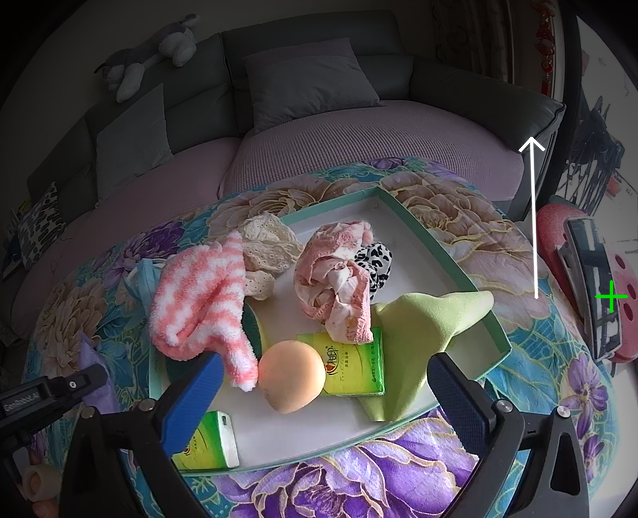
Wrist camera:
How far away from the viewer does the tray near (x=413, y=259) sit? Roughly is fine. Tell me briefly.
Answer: About 236 millimetres.
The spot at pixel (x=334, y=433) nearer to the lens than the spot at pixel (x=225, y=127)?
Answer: yes
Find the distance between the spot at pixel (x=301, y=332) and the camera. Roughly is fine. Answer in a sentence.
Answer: It's 211 millimetres away.
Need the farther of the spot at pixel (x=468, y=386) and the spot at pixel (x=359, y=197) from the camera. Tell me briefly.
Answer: The spot at pixel (x=359, y=197), I'd say.
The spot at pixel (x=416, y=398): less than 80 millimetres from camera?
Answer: no
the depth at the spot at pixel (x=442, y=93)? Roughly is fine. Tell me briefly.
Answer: 611 millimetres.
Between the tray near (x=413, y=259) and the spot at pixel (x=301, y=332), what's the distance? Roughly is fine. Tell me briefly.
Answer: Looks like 131 millimetres.
